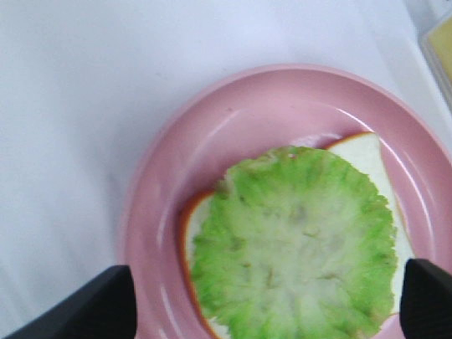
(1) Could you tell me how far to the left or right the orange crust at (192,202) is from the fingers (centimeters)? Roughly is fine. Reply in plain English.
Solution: Just about 4 centimetres left.
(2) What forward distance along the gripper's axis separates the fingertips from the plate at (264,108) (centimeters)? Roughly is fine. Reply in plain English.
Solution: Close to 14 centimetres.
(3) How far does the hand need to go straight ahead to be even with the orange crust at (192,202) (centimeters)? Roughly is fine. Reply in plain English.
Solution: Looks like 10 centimetres.
